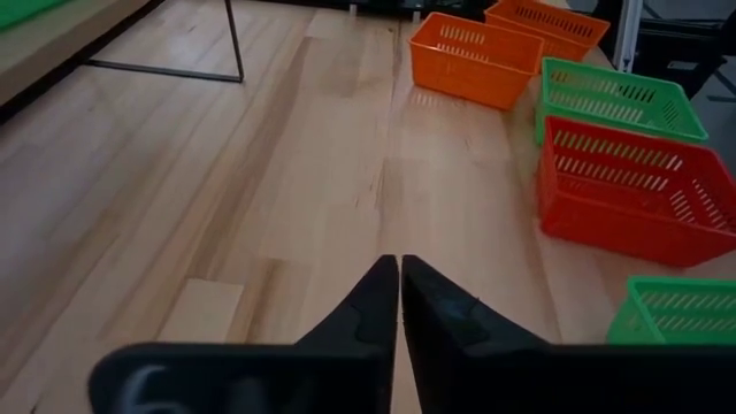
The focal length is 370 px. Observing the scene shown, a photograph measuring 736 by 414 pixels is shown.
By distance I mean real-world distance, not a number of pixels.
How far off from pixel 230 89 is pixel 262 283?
28.8cm

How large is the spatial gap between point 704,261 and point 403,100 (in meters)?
0.342

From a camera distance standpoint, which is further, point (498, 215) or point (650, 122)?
point (650, 122)

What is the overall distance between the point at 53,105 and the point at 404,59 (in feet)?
1.444

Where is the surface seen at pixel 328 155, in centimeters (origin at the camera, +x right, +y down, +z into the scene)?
(-4.4, -5.8, 39.1)

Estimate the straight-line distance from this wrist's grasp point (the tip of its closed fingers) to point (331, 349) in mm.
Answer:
55

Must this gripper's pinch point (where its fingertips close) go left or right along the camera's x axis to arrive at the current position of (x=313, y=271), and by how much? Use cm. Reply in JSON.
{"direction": "left", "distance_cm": 5.6}

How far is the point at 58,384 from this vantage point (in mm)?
228

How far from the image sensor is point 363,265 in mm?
304

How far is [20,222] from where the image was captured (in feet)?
0.997

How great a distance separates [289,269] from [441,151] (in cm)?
21.4

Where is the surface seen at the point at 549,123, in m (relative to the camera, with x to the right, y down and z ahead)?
(0.171, -0.084, 0.355)

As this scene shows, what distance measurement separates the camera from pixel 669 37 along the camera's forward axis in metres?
0.647

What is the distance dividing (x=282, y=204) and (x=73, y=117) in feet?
0.875

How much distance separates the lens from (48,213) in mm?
313

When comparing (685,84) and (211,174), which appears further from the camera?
(685,84)

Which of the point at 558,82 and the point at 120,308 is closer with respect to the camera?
the point at 120,308

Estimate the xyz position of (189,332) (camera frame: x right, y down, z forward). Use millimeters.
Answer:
(-126, 84, 256)

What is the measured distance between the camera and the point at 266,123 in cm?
42.0

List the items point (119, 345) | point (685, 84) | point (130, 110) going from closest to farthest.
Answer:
point (119, 345)
point (130, 110)
point (685, 84)

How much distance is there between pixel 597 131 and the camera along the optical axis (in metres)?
0.360

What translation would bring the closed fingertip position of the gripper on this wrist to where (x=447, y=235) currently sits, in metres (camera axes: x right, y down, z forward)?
(0.059, 0.003, 0.223)

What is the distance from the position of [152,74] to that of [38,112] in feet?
0.420

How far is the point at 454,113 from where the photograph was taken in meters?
0.464

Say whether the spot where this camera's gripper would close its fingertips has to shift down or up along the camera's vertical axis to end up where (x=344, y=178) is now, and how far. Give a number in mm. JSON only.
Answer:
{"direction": "up", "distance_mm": 51}

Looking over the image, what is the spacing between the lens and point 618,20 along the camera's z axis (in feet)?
1.989

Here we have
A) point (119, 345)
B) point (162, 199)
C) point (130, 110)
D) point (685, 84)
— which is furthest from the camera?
point (685, 84)
